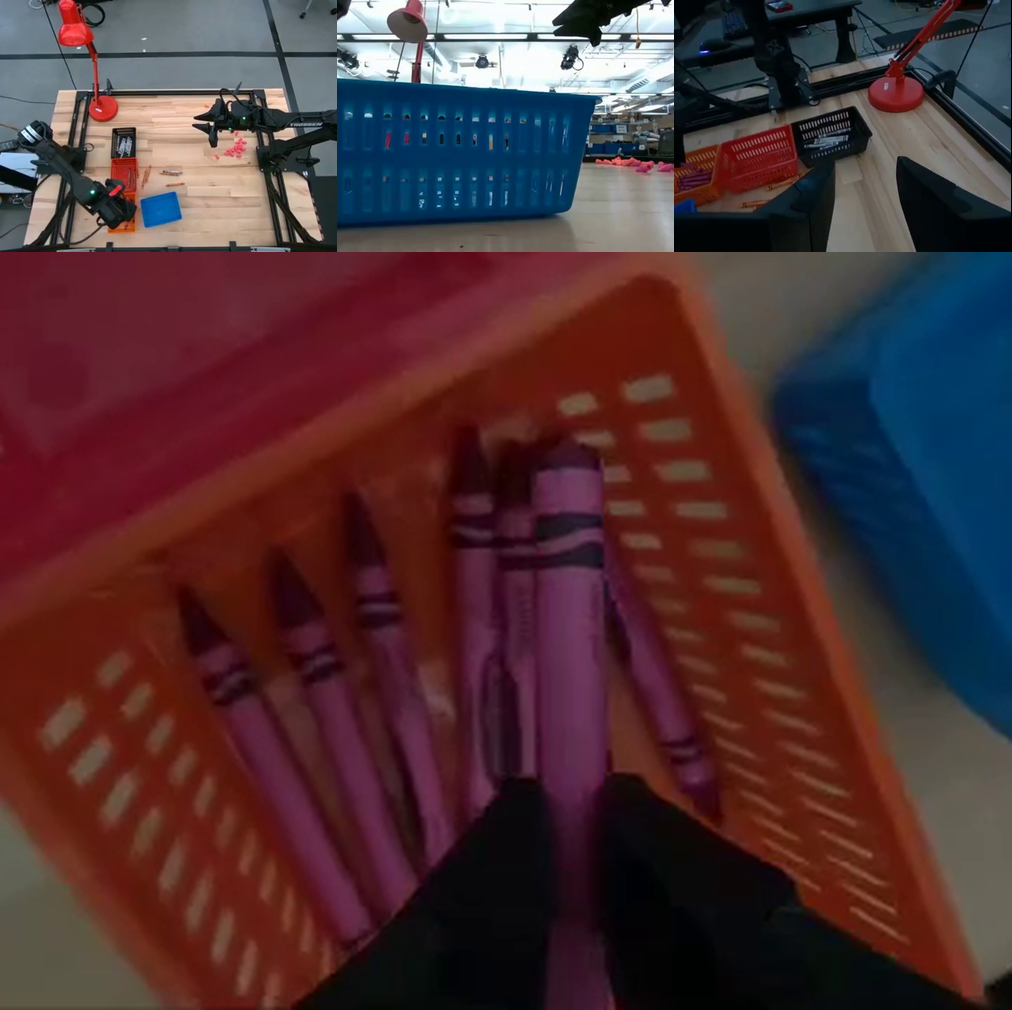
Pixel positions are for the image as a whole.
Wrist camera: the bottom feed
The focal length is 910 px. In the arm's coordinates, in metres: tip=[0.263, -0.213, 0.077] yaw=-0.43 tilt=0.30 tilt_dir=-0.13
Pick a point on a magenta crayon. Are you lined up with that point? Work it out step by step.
Magenta crayon: pixel (566, 650)
Going straight down, the gripper lands at: (444, 659)
Offset right in the image ≈ -0.004 m
Offset up in the image ≈ 0.022 m
Image right, in the arm's axes = (cos(yaw), sin(yaw)) = (cos(-0.43), sin(-0.43)) = (0.909, -0.417)
Image up, in the arm's axes = (-sin(yaw), cos(yaw)) = (0.417, 0.909)
Move = offset right × image right + offset up × image up = -0.004 × (0.909, -0.417) + 0.022 × (0.417, 0.909) = (0.006, 0.022) m
Target = tip + move = (0.263, -0.213) + (0.006, 0.022) = (0.269, -0.191) m
Length of the move = √(0.006² + 0.022²) = 0.023 m
Lined up (within 0.02 m)? 0.023 ≥ 0.02, so no
